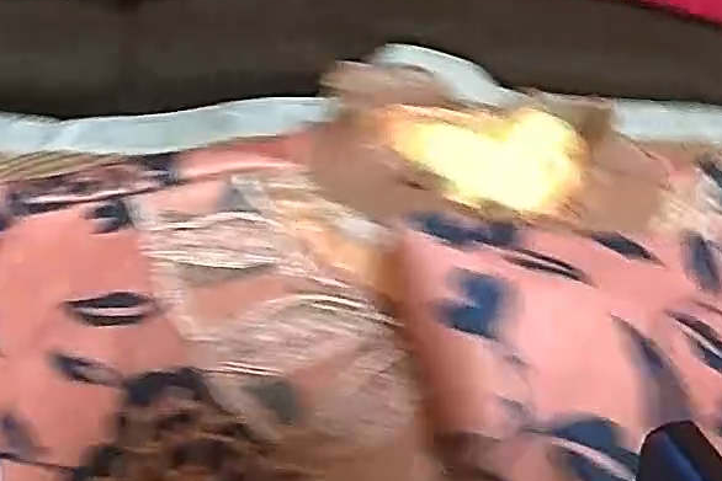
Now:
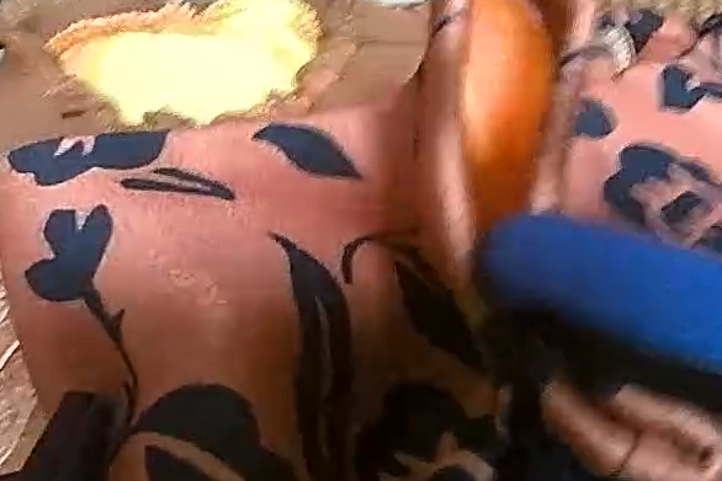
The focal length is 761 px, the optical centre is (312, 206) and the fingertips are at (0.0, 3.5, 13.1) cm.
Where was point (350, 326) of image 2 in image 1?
[685, 392]
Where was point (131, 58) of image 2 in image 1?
[446, 147]
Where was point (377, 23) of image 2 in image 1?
[626, 159]
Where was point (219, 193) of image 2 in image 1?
[586, 275]
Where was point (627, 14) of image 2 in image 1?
out of view
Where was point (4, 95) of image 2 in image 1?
[349, 155]
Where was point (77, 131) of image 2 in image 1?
[434, 203]
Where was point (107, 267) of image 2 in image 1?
[502, 319]
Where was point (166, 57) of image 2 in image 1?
[470, 150]
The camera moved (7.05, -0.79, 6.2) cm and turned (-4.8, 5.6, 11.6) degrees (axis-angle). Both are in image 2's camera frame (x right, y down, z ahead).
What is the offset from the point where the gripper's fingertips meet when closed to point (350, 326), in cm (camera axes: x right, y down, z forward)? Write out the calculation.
Match in image 1: (685, 392)
Lens distortion: too large to triangulate
Depth by eye ~ 11.8 cm
Right of the camera = (x - centre x) * depth / focal length = (350 - 312) * 11.8 / 761 = 0.6 cm
Down from the camera = (y - centre y) * depth / focal length = (326 - 206) * 11.8 / 761 = 1.9 cm
From the fingertips = (right, down, depth) - fingertips = (0.6, 1.9, 11.8) - (0.0, 3.5, 13.1) = (0.6, -1.6, -1.3) cm
If I closed now, would that point be between the fingertips? no
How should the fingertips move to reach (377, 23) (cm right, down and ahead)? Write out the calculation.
Match in image 1: (626, 159)
Lens distortion: too large to triangulate
Depth by eye ~ 24.3 cm
Right of the camera ~ 2.1 cm
Down from the camera ~ -6.0 cm
From the fingertips = (right, down, depth) - fingertips = (2.1, -6.0, 24.3) - (0.0, 3.5, 13.1) = (2.1, -9.5, 11.2) cm
If I closed now, would that point be between the fingertips? no
